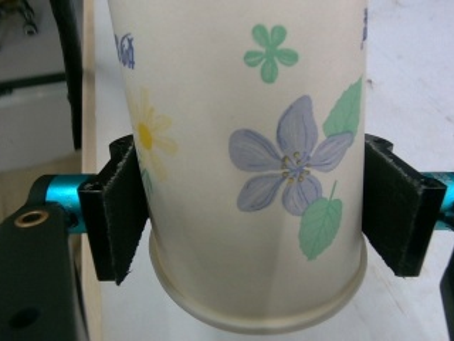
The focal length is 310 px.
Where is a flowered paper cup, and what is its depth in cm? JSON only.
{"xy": [244, 68], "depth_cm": 6.3}
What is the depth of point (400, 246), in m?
0.080
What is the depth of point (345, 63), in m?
0.069
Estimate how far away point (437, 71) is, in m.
0.300
